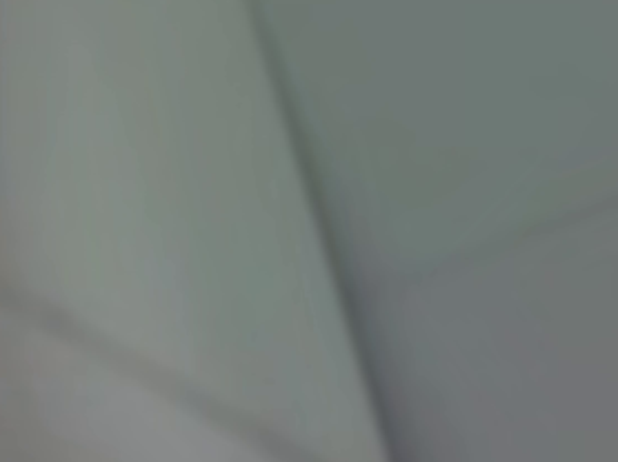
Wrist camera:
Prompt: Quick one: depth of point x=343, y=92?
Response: 43.3 inches, roughly.

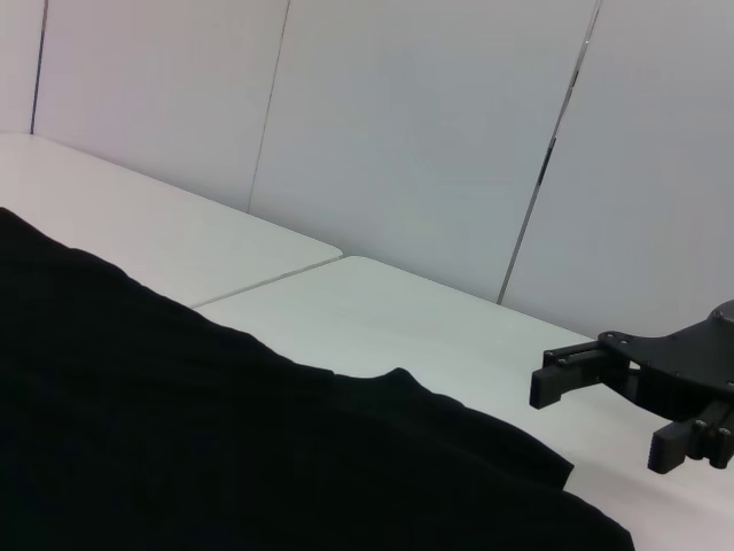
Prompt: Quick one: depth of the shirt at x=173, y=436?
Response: 16.4 inches, roughly.

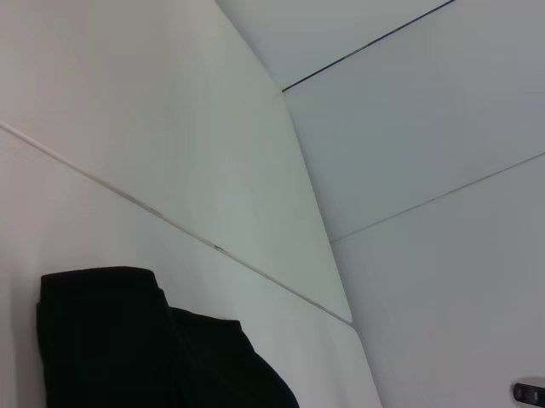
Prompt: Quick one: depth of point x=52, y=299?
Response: 12.2 inches, roughly.

